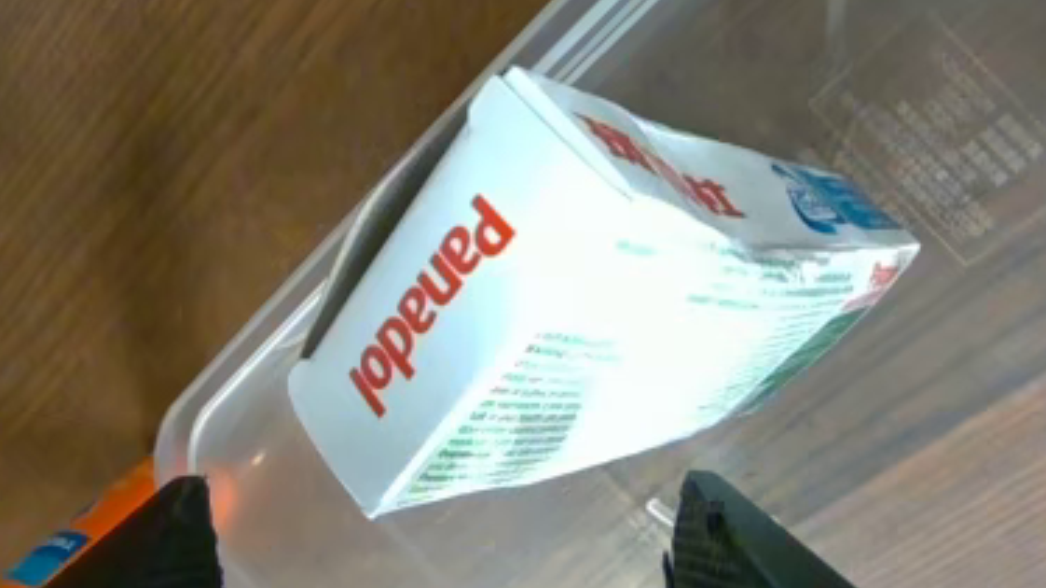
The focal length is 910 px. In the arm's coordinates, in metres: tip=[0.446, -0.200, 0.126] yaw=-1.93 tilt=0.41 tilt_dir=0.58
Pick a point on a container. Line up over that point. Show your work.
Container: at (862, 7)
Going straight down, the gripper lands at: (481, 465)
Error right in the image ≈ 0.046 m
Error up in the image ≈ 0.052 m
Image right, in the arm's axes = (cos(yaw), sin(yaw)) = (cos(-1.93), sin(-1.93)) = (-0.352, -0.936)
Image up, in the arm's axes = (-sin(yaw), cos(yaw)) = (0.936, -0.352)
Move = error right * image right + error up * image up = 0.046 * (-0.352, -0.936) + 0.052 * (0.936, -0.352) = (0.032, -0.061) m
New position = tip + move = (0.446, -0.200) + (0.032, -0.061) = (0.478, -0.261) m
Distance to move = sqrt(0.032^2 + (-0.061)^2) = 0.069 m
Already lined up (within 0.02 m)? 0.069 >= 0.02, so no
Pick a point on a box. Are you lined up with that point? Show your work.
Box: at (602, 270)
Going straight down, the gripper lands at: (481, 465)
Error right in the image ≈ 0.014 m
Error up in the image ≈ 0.026 m
Image right, in the arm's axes = (cos(yaw), sin(yaw)) = (cos(-1.93), sin(-1.93)) = (-0.352, -0.936)
Image up, in the arm's axes = (-sin(yaw), cos(yaw)) = (0.936, -0.352)
Move = error right * image right + error up * image up = 0.014 * (-0.352, -0.936) + 0.026 * (0.936, -0.352) = (0.019, -0.022) m
New position = tip + move = (0.446, -0.200) + (0.019, -0.022) = (0.465, -0.222) m
Distance to move = sqrt(0.019^2 + (-0.022)^2) = 0.029 m
Lined up (within 0.02 m)? 0.029 >= 0.02, so no
